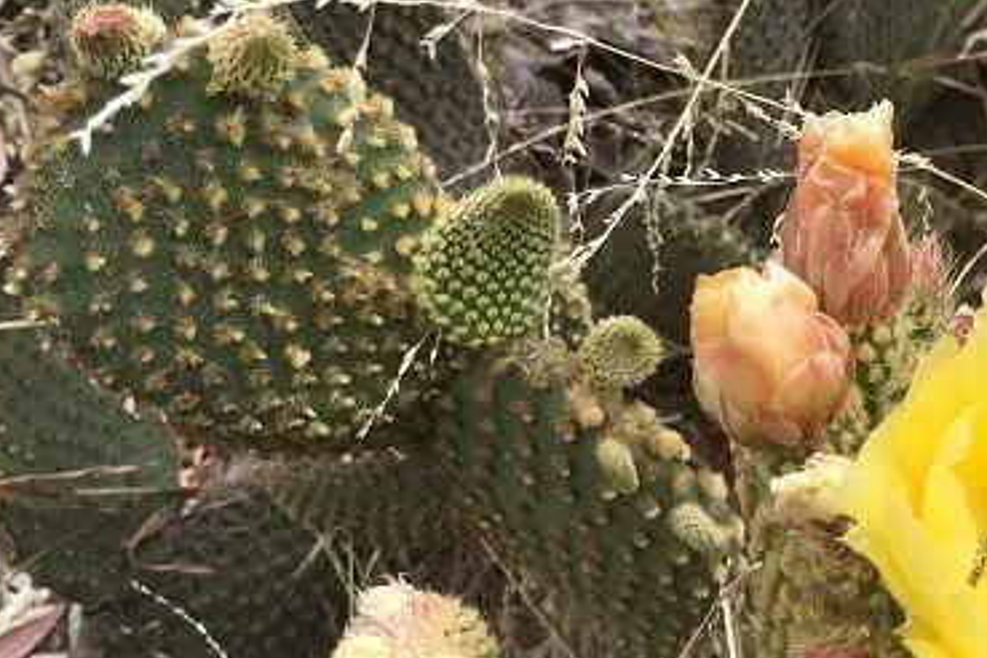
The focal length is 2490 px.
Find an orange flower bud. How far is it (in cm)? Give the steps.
Position in the image: (849, 217)
Endpoints: (843, 113), (854, 327)
Size in pixels = √((854 − 843)² + (327 − 113)²) = 214 px
Physical size ≈ 3.8 cm
Depth = focal length × physical size ÷ size in pixels = 2490 × 3.8 ÷ 214 = 44.2 cm
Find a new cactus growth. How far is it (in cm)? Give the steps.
Position in the image: (490, 263)
Endpoints: (450, 341), (533, 183)
Size in pixels = √((533 − 450)² + (341 − 183)²) = 178 px
Physical size ≈ 4.0 cm
Depth = focal length × physical size ÷ size in pixels = 2490 × 4.0 ÷ 178 = 56.0 cm
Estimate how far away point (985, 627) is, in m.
0.38
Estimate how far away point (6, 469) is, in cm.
68.2
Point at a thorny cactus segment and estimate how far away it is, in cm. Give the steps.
Position in the image: (236, 242)
Endpoints: (92, 81), (381, 407)
Size in pixels = √((381 − 92)² + (407 − 81)²) = 436 px
Physical size ≈ 9.7 cm
Depth = focal length × physical size ÷ size in pixels = 2490 × 9.7 ÷ 436 = 55.4 cm
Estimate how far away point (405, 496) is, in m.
0.64
